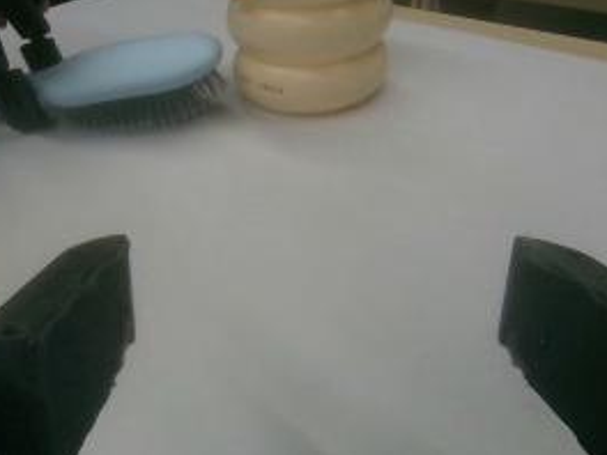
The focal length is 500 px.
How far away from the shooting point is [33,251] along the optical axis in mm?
227

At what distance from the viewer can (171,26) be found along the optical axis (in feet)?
1.499

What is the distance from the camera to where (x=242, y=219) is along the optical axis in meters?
0.241

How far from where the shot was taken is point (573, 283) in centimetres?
7.9

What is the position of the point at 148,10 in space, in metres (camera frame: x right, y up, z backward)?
(-0.157, 0.219, -0.494)

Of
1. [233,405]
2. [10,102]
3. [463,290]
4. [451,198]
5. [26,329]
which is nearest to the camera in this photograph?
[26,329]

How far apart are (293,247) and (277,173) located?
0.059 meters

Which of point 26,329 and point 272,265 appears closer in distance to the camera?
point 26,329

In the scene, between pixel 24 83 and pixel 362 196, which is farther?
pixel 24 83

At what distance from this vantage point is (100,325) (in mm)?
79

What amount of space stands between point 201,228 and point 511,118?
200 millimetres

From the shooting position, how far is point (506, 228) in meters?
0.233

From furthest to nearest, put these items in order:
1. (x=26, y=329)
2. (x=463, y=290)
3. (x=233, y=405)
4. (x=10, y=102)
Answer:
(x=10, y=102), (x=463, y=290), (x=233, y=405), (x=26, y=329)

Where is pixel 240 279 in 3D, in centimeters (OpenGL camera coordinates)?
(-2.7, -2.2, -21.1)

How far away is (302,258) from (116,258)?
0.139m

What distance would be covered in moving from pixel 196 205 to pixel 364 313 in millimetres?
105

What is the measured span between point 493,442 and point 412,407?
0.025 meters

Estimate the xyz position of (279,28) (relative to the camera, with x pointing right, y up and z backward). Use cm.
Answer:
(-1.4, 11.3, -28.3)

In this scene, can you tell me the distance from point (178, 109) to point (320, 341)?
0.202 meters

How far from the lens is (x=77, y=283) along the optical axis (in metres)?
0.075

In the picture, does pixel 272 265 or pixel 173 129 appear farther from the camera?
pixel 173 129

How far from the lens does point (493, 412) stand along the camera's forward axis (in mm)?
164

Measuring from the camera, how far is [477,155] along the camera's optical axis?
27.9 centimetres
